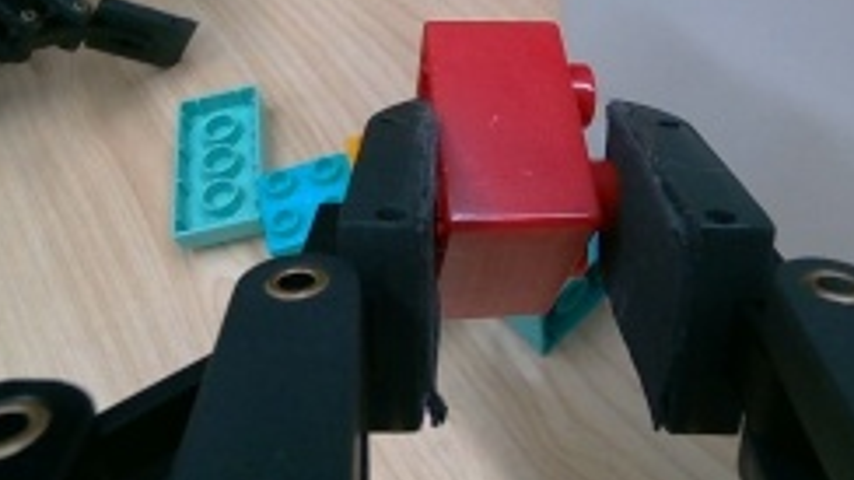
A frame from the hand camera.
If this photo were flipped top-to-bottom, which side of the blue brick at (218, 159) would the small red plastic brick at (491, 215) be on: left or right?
right
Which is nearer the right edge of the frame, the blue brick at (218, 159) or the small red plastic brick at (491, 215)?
the small red plastic brick
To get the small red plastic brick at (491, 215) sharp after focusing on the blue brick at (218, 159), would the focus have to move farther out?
no
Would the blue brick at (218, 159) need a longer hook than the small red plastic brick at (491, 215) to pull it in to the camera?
yes
